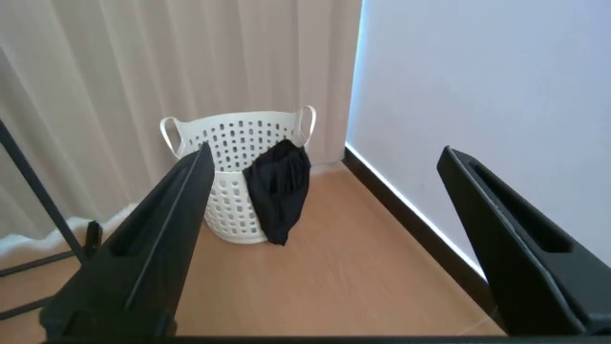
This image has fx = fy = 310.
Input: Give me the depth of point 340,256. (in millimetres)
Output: Around 1010 millimetres.
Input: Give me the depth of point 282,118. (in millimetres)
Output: Around 1109 millimetres.
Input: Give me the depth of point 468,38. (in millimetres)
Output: Around 723 millimetres.
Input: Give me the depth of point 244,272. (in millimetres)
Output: Around 955 millimetres.
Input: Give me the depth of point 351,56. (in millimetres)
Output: Around 1110 millimetres.
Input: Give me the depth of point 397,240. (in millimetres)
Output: Around 1067 millimetres.
